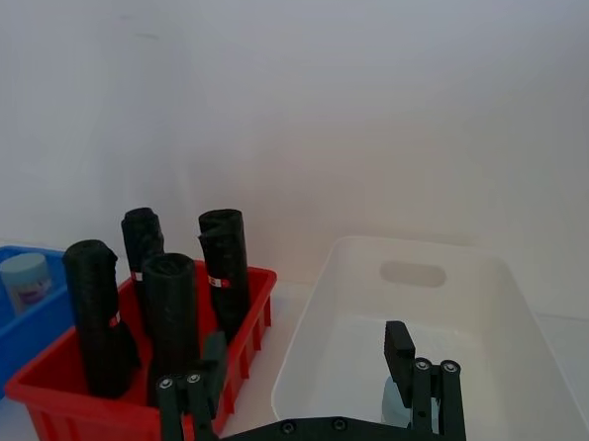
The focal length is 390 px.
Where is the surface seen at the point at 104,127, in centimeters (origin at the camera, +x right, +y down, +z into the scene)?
(-28.7, -14.2, 58.7)

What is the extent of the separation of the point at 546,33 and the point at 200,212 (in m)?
0.49

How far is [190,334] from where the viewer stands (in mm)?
332

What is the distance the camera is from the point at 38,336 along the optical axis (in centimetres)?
42.6

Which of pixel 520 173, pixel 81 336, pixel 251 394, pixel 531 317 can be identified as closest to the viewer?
pixel 531 317

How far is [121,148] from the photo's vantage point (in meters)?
0.59

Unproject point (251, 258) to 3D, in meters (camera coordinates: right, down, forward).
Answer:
(-0.067, 0.060, 0.614)

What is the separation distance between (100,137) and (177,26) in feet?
0.70

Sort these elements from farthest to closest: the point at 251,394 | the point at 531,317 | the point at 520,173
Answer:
the point at 520,173 > the point at 251,394 > the point at 531,317

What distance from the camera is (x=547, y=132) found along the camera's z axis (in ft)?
1.46

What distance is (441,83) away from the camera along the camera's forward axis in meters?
0.45

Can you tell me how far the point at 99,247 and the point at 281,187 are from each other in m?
0.27

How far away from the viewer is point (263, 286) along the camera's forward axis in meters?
0.47

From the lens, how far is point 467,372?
41.9 centimetres

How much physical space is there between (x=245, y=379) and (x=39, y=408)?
0.19 metres

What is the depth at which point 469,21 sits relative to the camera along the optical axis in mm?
424

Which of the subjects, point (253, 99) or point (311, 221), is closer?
point (253, 99)

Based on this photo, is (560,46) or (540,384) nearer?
(540,384)

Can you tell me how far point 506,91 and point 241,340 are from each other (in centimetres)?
40.0

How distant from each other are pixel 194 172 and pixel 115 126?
0.457 feet

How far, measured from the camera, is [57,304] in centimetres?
44.7

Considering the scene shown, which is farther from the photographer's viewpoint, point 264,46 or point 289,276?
point 289,276

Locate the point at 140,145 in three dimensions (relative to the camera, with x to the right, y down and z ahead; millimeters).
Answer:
(-232, -112, 585)
